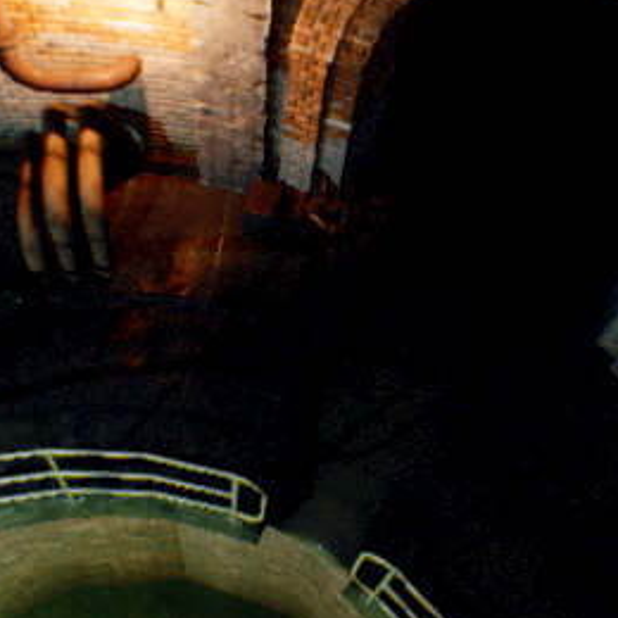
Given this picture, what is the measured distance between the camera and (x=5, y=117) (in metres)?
7.78

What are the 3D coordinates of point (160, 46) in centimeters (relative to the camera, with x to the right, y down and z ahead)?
(-132, -243, 707)

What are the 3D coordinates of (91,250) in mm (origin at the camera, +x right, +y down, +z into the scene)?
(-2119, -609, 7891)

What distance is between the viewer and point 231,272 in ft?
27.3

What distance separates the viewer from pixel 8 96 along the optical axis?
755 cm

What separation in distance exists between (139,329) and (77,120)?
2199 millimetres

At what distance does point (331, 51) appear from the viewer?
6592mm

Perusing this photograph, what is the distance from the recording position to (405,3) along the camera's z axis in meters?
6.13

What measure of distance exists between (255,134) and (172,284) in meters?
1.82

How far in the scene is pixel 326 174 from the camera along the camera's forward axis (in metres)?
8.21

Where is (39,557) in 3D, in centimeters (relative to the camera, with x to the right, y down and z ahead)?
(-319, 297, 984)

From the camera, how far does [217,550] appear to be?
31.8 feet

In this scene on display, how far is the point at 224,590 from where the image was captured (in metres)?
11.7

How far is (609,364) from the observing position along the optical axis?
25.8 ft
